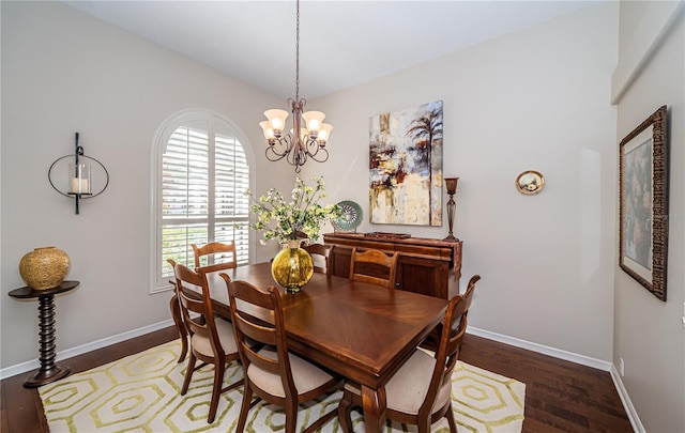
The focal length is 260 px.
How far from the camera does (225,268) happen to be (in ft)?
9.18

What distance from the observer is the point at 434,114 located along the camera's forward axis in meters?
3.18

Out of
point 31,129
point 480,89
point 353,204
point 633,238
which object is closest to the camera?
point 633,238

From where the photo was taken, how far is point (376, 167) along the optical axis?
12.0ft

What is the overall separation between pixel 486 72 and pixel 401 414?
3261 millimetres

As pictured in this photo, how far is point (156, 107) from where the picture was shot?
119 inches

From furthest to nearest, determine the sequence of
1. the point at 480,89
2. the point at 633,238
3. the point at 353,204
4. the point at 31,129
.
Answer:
the point at 353,204 → the point at 480,89 → the point at 31,129 → the point at 633,238

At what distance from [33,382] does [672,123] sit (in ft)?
14.8

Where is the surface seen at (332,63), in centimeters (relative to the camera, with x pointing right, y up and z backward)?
(-13, 196, -337)

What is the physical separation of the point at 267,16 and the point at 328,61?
96 centimetres

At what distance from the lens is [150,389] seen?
204 cm

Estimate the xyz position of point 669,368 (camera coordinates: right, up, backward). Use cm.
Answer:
(162, -75, -131)

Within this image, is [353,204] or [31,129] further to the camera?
[353,204]

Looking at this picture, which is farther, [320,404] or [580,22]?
[580,22]

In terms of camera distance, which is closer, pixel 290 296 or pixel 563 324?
pixel 290 296

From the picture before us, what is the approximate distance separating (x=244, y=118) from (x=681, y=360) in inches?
179

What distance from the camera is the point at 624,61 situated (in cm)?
200

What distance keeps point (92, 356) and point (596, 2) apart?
18.4 feet

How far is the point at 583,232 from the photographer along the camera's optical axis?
94.1 inches

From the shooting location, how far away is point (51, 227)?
93.7 inches

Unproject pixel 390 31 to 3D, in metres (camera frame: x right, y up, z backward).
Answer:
(0.50, 1.93, -2.74)

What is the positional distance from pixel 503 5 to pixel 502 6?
1cm

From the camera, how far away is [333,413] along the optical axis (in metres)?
1.61
